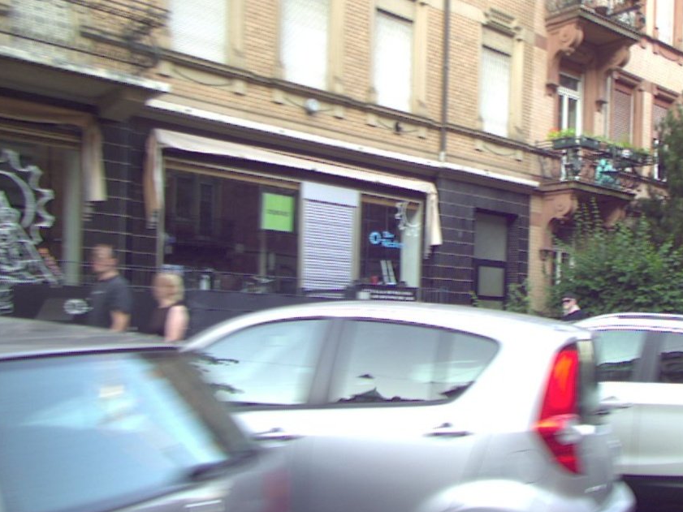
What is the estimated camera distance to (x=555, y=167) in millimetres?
18717

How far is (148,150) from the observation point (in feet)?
40.7

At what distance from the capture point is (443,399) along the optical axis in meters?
3.81

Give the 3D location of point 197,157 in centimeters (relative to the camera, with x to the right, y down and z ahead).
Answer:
(-226, -149, 1308)

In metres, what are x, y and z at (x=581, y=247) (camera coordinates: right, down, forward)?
(5.22, -0.17, 17.30)

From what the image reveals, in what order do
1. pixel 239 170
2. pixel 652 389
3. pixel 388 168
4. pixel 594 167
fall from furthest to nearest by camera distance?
pixel 594 167
pixel 388 168
pixel 239 170
pixel 652 389

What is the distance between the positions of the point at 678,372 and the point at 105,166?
28.6 ft

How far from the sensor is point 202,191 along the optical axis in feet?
63.6

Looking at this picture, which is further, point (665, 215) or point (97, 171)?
point (665, 215)

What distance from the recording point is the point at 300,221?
14265mm

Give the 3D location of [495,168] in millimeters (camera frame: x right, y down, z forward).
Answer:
(3268, -1775, 17116)

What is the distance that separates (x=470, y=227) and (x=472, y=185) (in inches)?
32.8

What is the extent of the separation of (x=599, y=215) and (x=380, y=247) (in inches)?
218

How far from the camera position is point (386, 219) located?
58.9 feet

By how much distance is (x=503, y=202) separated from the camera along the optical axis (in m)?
17.5

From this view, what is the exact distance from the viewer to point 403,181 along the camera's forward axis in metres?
15.7

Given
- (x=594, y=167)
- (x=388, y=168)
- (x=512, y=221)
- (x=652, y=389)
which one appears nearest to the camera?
(x=652, y=389)

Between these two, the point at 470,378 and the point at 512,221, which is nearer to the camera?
the point at 470,378

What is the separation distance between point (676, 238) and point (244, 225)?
365 inches

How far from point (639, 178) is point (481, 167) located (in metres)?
6.49

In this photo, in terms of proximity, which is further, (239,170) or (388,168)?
(388,168)

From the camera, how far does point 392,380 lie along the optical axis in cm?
400

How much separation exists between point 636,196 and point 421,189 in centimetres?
620
